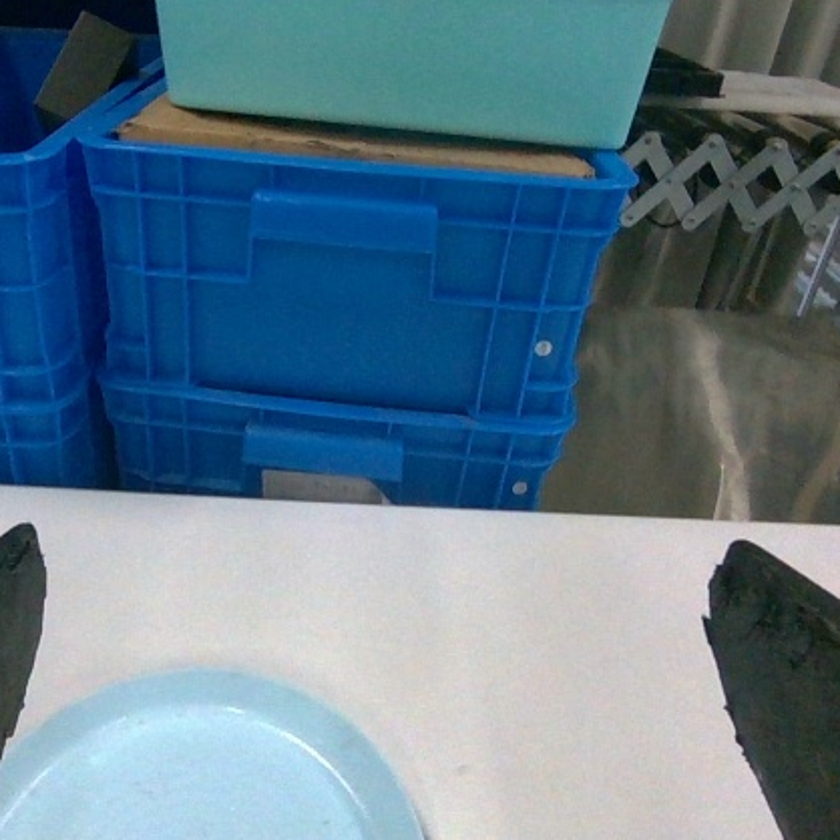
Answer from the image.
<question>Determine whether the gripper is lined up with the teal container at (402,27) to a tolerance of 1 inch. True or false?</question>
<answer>False.</answer>
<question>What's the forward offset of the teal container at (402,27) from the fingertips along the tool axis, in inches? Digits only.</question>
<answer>17.4</answer>
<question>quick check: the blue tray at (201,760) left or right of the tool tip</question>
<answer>left</answer>
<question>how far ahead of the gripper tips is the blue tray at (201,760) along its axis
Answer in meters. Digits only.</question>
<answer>0.143</answer>
